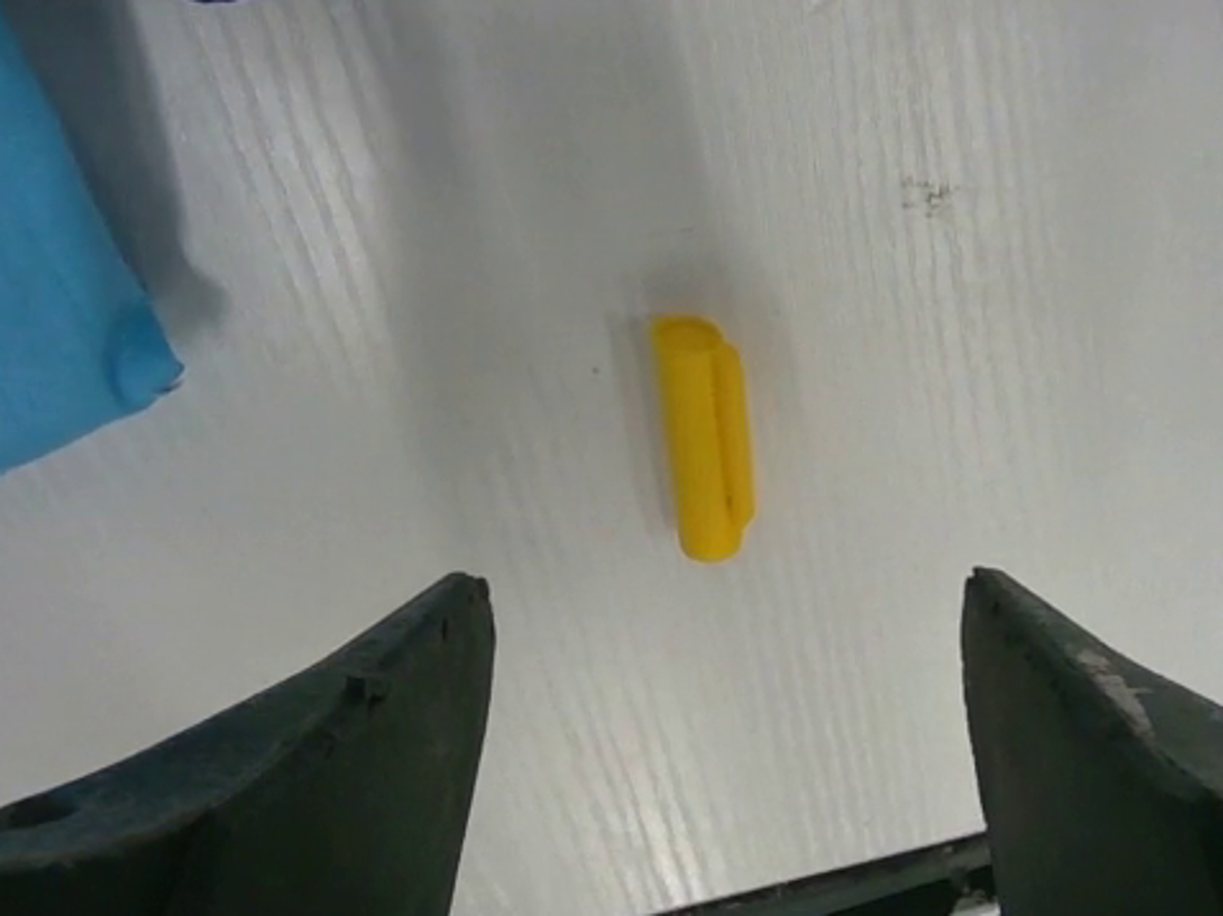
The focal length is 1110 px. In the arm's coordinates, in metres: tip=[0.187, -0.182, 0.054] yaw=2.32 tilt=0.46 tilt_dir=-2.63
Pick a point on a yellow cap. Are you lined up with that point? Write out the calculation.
Yellow cap: pixel (699, 364)
Going straight down, the gripper lands at: (695, 472)
Gap right in the picture ≈ 0.001 m
Gap up in the picture ≈ 0.020 m
Picture right, in the arm's axes = (cos(yaw), sin(yaw)) = (cos(2.32), sin(2.32)) = (-0.681, 0.732)
Picture up, in the arm's axes = (-sin(yaw), cos(yaw)) = (-0.732, -0.681)
Move = gap right * picture right + gap up * picture up = 0.001 * (-0.681, 0.732) + 0.020 * (-0.732, -0.681) = (-0.015, -0.013) m
Target = tip + move = (0.187, -0.182) + (-0.015, -0.013) = (0.172, -0.195) m
Length of the move = sqrt((-0.015)^2 + (-0.013)^2) = 0.01985 m
Lined up (within 0.02 m)? 0.01985 < 0.02, so yes
